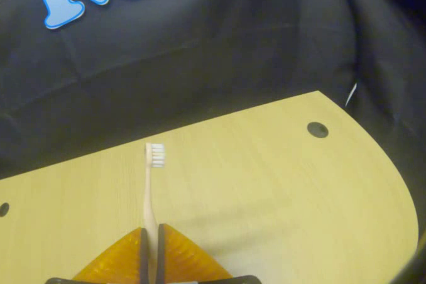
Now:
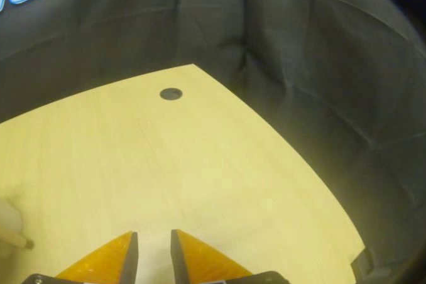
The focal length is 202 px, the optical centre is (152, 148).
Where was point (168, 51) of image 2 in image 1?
[292, 73]
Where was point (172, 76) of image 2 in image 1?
[309, 107]
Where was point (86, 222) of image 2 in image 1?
[277, 280]
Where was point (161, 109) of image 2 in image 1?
[318, 148]
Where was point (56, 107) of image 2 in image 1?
[191, 134]
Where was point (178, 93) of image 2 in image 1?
[323, 129]
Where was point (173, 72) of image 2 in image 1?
[308, 102]
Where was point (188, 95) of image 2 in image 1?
[333, 132]
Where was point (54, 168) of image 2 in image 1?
[226, 221]
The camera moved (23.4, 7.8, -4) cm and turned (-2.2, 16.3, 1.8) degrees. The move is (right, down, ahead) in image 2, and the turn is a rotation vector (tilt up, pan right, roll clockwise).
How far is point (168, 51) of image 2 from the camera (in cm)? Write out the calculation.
Same point in image 1: (292, 73)
Lens distortion: too large to triangulate
Depth by eye ≈ 63.4 cm
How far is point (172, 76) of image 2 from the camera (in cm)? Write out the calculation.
Same point in image 1: (309, 107)
Lens distortion: too large to triangulate
Depth by eye ≈ 57.5 cm
